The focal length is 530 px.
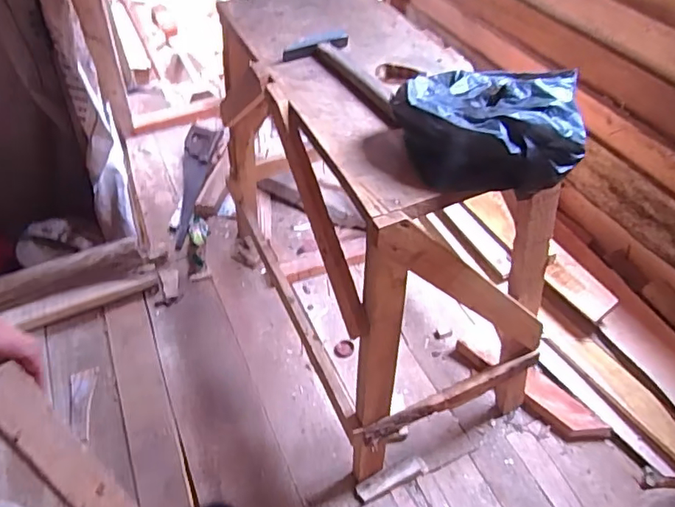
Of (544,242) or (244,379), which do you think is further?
(244,379)

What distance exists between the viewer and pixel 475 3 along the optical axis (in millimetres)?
1455

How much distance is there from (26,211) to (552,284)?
5.383 feet

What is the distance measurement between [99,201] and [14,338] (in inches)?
48.94

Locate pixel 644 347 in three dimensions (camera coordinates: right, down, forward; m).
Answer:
(0.648, 0.199, 1.117)

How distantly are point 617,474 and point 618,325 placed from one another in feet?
1.034

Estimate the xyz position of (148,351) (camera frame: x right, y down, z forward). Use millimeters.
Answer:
(-448, 232, 1254)

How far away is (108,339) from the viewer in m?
1.265

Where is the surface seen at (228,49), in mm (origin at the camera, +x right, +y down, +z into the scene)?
(-203, -379, 981)

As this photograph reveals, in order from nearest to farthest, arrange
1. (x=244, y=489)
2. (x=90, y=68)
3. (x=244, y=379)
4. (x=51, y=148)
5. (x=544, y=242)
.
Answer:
(x=544, y=242) < (x=244, y=489) < (x=244, y=379) < (x=90, y=68) < (x=51, y=148)

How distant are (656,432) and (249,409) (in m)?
0.807

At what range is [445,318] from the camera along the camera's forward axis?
1231 millimetres

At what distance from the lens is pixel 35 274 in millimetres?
1314

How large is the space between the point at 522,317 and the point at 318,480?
49.8 cm

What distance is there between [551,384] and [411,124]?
0.716 m

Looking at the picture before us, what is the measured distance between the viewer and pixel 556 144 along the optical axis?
1.969ft

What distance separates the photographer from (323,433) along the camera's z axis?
3.526ft

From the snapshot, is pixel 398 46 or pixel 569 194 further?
pixel 569 194

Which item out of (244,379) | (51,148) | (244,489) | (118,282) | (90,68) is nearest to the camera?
(244,489)

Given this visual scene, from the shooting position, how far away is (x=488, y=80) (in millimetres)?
700

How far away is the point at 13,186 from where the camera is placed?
1720 millimetres

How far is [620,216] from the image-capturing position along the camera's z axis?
1242mm

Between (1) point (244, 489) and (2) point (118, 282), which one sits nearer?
(1) point (244, 489)
